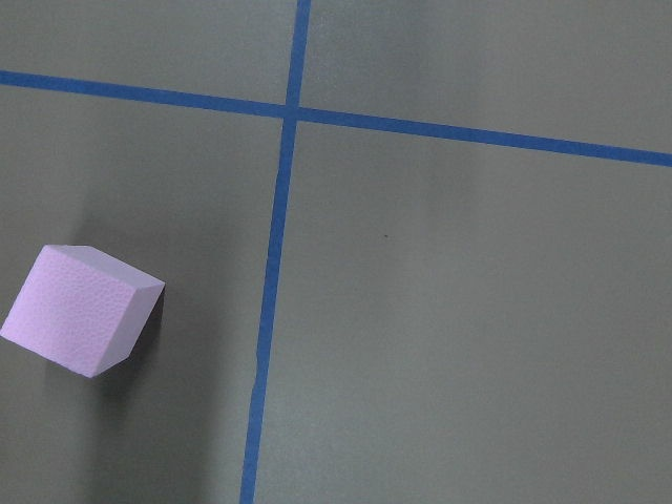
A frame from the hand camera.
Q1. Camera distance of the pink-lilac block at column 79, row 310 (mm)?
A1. 288

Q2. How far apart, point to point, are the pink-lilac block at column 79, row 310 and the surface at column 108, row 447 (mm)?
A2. 125

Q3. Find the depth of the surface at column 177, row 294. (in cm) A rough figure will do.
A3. 36

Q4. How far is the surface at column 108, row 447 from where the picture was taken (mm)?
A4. 351

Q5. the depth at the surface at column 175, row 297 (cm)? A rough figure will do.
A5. 36

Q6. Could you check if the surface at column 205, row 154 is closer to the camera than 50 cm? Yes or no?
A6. yes

